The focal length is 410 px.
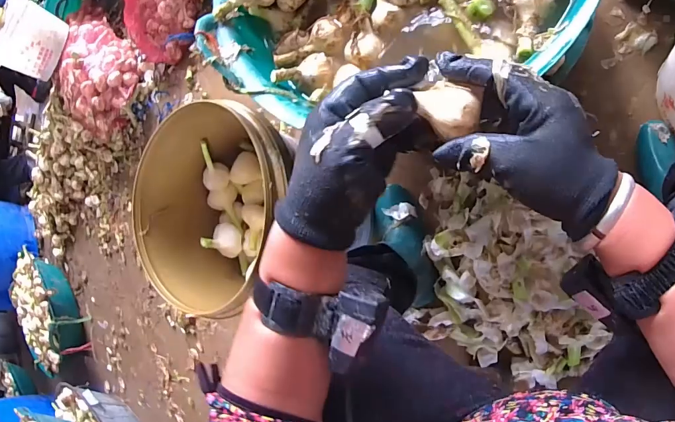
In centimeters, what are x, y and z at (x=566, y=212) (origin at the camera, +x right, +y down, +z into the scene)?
(13.5, 0.5, 21.7)

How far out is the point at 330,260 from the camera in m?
0.306

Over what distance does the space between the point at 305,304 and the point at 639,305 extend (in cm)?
22.8

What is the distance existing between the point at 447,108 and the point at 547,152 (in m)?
0.075

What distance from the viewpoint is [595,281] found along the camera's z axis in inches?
9.93

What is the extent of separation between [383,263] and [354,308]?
12.20 inches

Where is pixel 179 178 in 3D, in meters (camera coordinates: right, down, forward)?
(-0.272, -0.046, 0.663)

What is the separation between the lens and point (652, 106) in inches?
22.10

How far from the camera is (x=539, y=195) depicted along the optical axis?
0.725 feet

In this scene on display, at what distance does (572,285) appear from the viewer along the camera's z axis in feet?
0.886

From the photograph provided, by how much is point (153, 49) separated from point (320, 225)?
3.652 ft

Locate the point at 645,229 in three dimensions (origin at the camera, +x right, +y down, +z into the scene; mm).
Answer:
(177, 19, 190)

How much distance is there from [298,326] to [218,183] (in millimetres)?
482

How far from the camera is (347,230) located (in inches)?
11.75

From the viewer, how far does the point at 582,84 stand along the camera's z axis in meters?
0.619

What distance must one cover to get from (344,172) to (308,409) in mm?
194

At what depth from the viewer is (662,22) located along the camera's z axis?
543 mm

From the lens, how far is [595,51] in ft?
1.963
